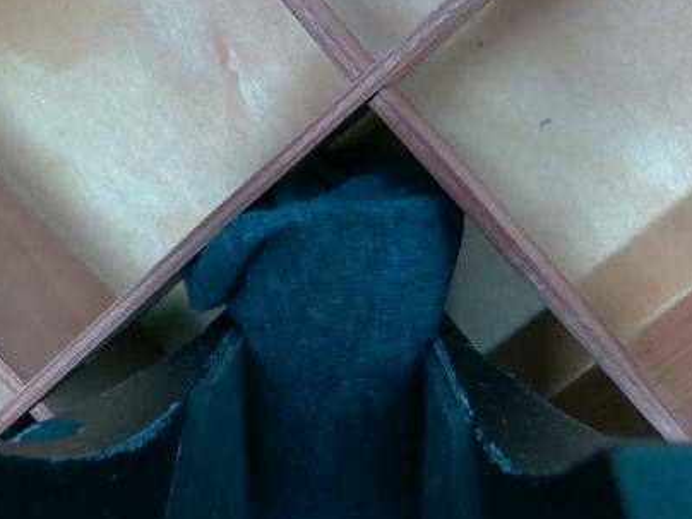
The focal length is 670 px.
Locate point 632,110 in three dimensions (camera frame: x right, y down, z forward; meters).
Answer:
(0.063, -0.033, 0.143)

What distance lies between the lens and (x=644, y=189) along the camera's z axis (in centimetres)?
14.7

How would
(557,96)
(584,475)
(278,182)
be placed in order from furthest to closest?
(557,96)
(278,182)
(584,475)

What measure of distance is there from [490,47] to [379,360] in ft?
0.241

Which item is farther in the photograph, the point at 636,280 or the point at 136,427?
the point at 636,280

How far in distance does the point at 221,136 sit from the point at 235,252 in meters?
0.050

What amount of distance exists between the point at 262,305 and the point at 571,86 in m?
0.083

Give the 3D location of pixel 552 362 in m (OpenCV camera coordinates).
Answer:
(0.049, 0.025, 0.160)

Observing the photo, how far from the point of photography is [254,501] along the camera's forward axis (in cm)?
12.8

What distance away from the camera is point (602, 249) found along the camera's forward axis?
15.2cm

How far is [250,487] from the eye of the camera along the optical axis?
4.89 inches

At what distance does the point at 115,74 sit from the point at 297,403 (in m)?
0.087

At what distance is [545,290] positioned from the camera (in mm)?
111

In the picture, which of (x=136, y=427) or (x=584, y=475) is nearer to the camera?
(x=584, y=475)

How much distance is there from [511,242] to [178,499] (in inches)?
2.49

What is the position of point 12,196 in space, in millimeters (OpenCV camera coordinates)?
(-79, -15, 160)

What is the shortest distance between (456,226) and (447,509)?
0.168ft

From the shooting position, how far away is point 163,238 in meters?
0.162

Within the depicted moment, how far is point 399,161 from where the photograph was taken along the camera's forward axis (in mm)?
128

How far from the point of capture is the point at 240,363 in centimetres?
11.3

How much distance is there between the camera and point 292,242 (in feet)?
0.370

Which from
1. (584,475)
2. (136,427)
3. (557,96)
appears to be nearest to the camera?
(584,475)
